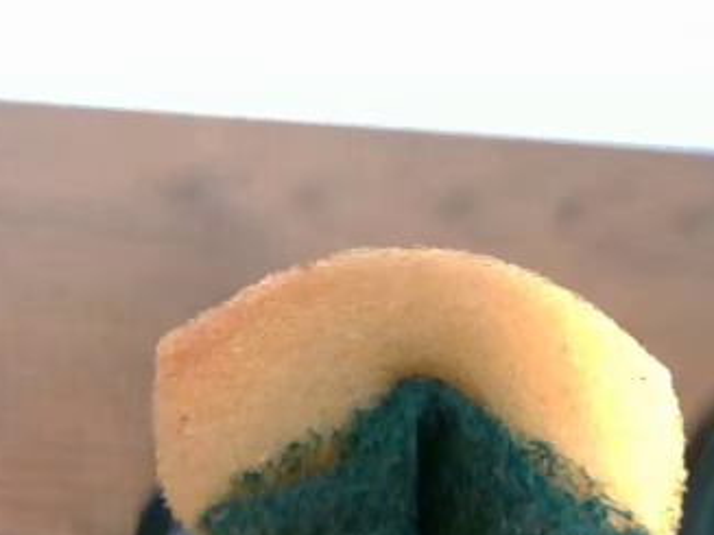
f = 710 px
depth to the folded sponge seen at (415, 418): 0.062 m.
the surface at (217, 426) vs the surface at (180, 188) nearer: The surface at (217, 426).
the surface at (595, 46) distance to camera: 0.547 m.
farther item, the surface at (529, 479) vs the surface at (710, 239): The surface at (710, 239).
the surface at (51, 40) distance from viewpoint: 0.533 m.
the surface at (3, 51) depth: 0.538 m.
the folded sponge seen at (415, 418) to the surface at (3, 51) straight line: 0.570 m.
